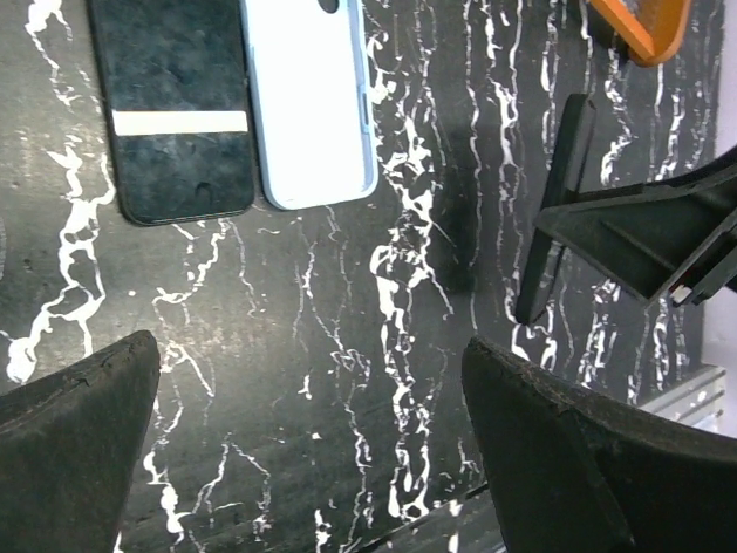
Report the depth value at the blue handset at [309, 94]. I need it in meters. 0.295 m
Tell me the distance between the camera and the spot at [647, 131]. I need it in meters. 0.549 m
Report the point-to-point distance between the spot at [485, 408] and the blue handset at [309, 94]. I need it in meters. 0.225 m
